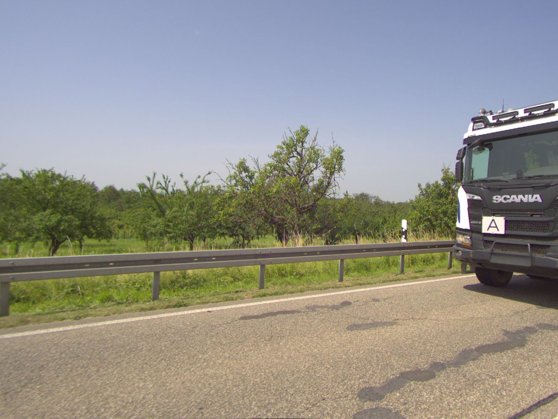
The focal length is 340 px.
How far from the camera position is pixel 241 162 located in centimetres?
1267

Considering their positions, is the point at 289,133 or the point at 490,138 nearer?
the point at 490,138

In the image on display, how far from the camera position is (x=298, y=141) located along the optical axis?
43.3 feet

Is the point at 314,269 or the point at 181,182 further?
the point at 181,182

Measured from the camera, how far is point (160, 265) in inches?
222

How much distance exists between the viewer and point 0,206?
16.3 metres

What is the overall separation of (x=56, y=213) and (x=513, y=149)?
19055 mm

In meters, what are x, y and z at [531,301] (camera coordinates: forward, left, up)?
(5.77, -4.28, -1.50)

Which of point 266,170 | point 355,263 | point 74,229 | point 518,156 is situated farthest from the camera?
point 74,229

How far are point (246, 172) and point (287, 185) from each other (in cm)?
227

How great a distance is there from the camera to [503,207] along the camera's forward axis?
6.83 m

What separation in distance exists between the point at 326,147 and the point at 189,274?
7.39 m

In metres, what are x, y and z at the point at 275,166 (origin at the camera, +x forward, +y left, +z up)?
(13.12, 0.15, 1.57)

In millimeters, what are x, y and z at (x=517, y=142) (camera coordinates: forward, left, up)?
(7272, -5072, 1369)

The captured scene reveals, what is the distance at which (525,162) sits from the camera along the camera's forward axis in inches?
319

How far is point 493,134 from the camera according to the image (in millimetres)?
7359

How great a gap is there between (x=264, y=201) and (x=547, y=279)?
853 cm

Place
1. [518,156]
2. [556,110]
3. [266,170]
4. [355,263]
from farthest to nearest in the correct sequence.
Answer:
[266,170] → [355,263] → [518,156] → [556,110]

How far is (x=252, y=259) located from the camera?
21.4 ft

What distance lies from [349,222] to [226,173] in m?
20.8

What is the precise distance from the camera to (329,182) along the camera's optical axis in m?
12.6

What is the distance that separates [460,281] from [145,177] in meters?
20.2

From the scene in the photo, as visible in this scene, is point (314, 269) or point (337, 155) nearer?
point (314, 269)
